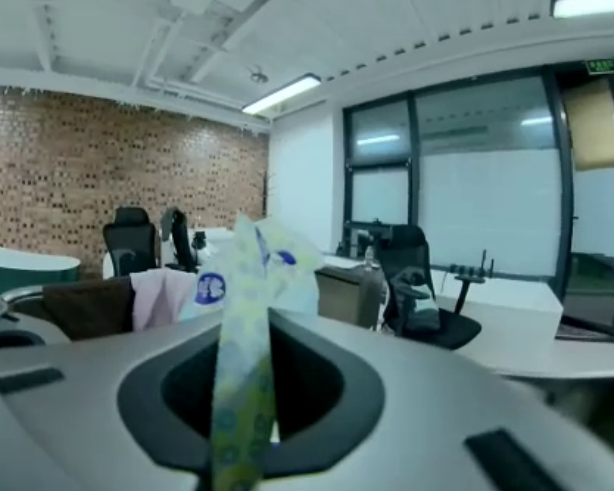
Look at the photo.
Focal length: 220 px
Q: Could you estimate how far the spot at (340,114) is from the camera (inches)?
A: 112.0in
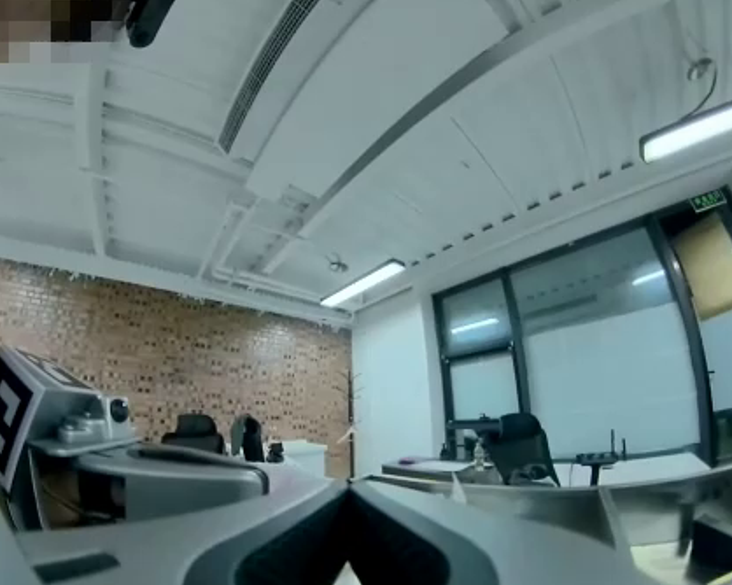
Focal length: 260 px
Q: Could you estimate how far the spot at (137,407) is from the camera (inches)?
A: 83.3in
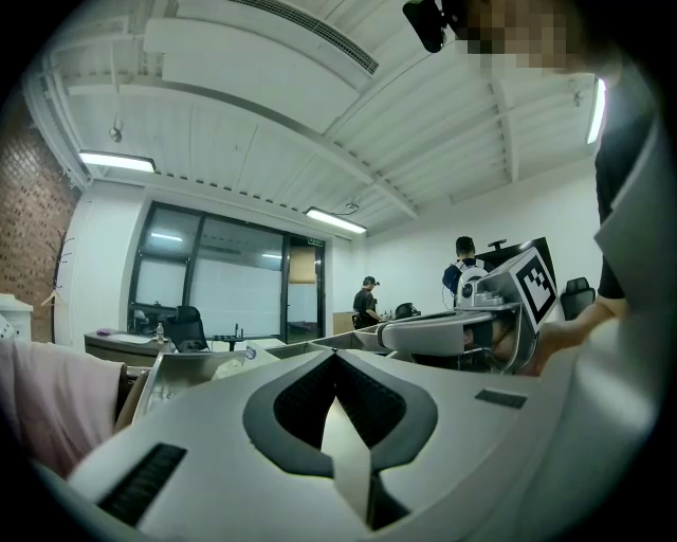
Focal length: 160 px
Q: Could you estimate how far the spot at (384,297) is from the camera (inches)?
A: 126.4in
